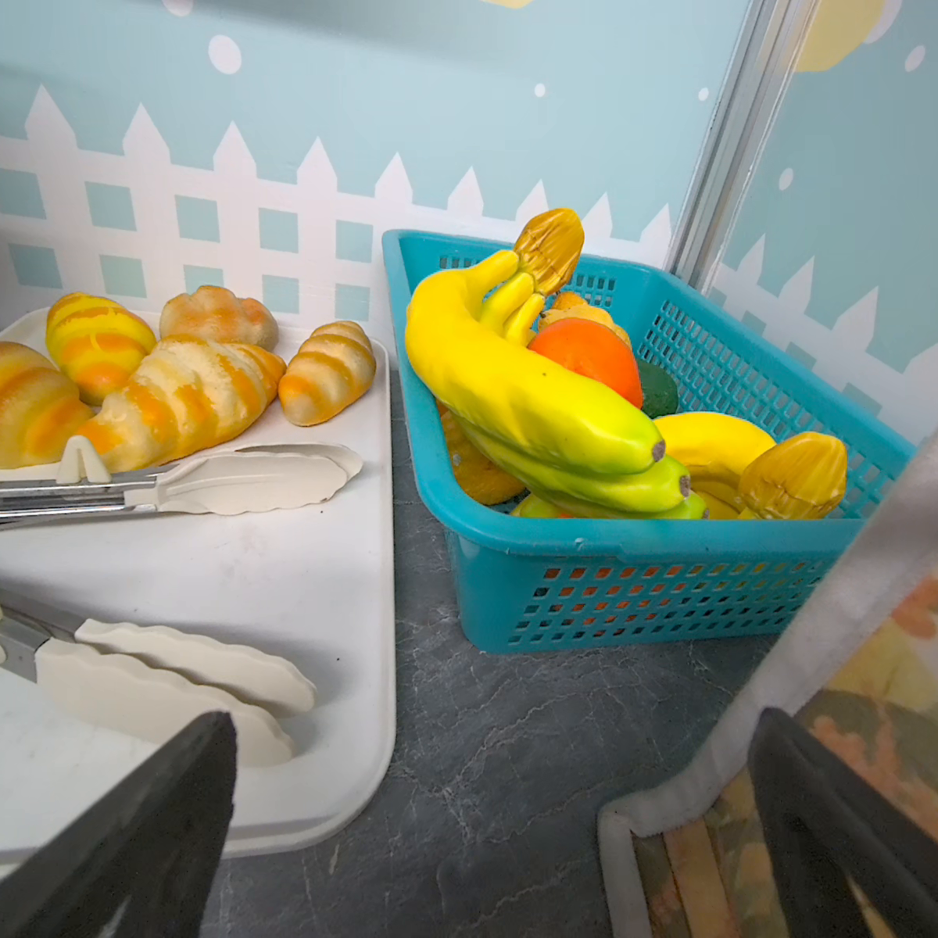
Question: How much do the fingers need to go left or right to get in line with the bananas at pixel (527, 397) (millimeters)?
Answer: 13 mm to the right

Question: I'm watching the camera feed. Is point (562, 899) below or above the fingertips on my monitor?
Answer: below

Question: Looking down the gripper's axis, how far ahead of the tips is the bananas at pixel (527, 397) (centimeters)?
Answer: 9.8 cm

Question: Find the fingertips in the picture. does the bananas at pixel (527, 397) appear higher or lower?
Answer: higher

